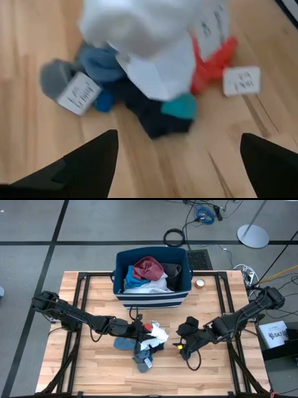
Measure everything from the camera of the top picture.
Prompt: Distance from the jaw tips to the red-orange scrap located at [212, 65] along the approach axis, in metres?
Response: ~0.189 m

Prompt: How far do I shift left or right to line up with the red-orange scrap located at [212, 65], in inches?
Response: Right: 2.2 in

